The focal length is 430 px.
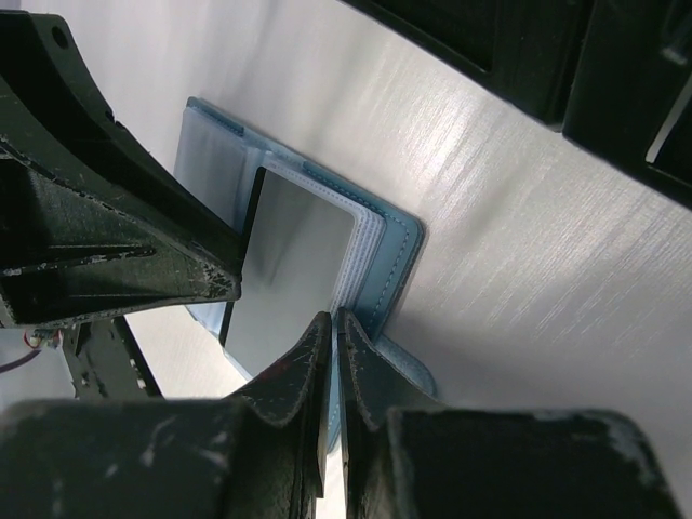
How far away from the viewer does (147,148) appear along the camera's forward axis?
0.265m

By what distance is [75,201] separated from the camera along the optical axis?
145 mm

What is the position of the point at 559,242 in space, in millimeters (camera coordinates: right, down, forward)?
(53, -5, 104)

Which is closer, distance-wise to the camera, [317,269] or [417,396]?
[417,396]

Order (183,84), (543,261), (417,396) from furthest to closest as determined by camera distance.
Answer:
(183,84) > (543,261) > (417,396)

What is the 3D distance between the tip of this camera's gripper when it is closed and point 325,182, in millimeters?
50

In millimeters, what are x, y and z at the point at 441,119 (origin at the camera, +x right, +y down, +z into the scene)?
(28, -42, 125)

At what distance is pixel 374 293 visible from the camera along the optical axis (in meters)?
0.141

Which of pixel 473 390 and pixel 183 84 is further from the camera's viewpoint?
pixel 183 84

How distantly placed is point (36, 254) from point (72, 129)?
48mm

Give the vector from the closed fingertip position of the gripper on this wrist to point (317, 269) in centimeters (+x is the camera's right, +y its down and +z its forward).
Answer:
(-0.7, -1.8, 0.4)

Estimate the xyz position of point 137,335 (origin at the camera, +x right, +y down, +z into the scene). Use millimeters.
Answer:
(-147, 51, 298)

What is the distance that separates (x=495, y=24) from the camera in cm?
7.2

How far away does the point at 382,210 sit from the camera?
0.139 metres

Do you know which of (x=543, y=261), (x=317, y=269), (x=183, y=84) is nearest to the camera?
(x=543, y=261)

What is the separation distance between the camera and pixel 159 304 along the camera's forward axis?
166 mm

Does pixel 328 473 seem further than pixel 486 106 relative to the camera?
Yes

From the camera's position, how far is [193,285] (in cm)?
16.5

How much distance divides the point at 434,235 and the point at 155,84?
214mm

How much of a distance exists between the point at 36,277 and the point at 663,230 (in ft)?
0.644

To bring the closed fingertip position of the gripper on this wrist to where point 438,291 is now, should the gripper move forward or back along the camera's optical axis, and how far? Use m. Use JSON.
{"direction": "back", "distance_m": 0.020}

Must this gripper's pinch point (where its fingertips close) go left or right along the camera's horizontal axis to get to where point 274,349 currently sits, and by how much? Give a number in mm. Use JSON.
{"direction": "left", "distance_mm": 26}

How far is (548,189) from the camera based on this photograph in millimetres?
106

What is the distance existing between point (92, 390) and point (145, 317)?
4.85 inches

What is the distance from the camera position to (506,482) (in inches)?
1.19

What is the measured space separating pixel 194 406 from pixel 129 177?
0.509 feet
